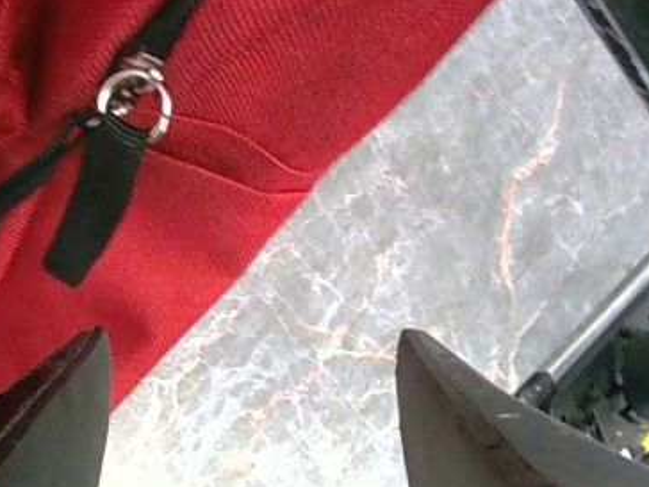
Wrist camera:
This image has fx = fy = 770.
Operator: Can you estimate how far the surface at (72,368) is from the surface at (325,371)?
Robot: It comes to 294 mm.
Operator: I need the actual distance from the surface at (464,231) to the surface at (394,339), not the on-screen one.
Robot: About 95 mm apart.
Operator: I'm trying to tell which is farther from the camera, the surface at (464,231) or the surface at (72,368).
Robot: It's the surface at (464,231).
Operator: The surface at (325,371) and the surface at (448,99): which of them is farther from the lens?
Robot: I think the surface at (448,99).
